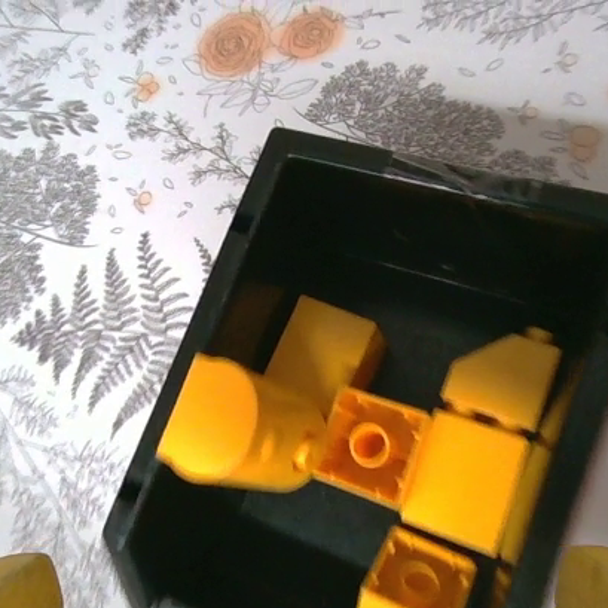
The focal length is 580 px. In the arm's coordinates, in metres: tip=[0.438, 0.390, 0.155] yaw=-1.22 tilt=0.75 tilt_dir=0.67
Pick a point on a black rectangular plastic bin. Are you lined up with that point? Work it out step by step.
Black rectangular plastic bin: pixel (416, 246)
Going straight down, the gripper lands at: (406, 541)
Gap right in the image ≈ 0.014 m
Gap up in the image ≈ 0.105 m
Image right, in the arm's axes = (cos(yaw), sin(yaw)) = (cos(-1.22), sin(-1.22)) = (0.344, -0.939)
Image up, in the arm's axes = (-sin(yaw), cos(yaw)) = (0.939, 0.344)
Move = gap right · image right + gap up · image up = 0.014 · (0.344, -0.939) + 0.105 · (0.939, 0.344) = (0.103, 0.023) m
Goal = tip + move = (0.438, 0.390) + (0.103, 0.023) = (0.541, 0.413) m
Length of the move = √(0.103² + 0.023²) = 0.106 m
Lined up (within 0.02 m)? 0.106 ≥ 0.02, so no
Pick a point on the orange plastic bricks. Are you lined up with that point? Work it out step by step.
Orange plastic bricks: pixel (372, 442)
Going straight down, the gripper lands at: (406, 541)
Gap right in the image ≈ -0.006 m
Gap up in the image ≈ 0.033 m
Image right, in the arm's axes = (cos(yaw), sin(yaw)) = (cos(-1.22), sin(-1.22)) = (0.344, -0.939)
Image up, in the arm's axes = (-sin(yaw), cos(yaw)) = (0.939, 0.344)
Move = gap right · image right + gap up · image up = -0.006 · (0.344, -0.939) + 0.033 · (0.939, 0.344) = (0.029, 0.017) m
Goal = tip + move = (0.438, 0.390) + (0.029, 0.017) = (0.467, 0.407) m
Length of the move = √(0.029² + 0.017²) = 0.034 m
Lined up (within 0.02 m)? 0.034 ≥ 0.02, so no
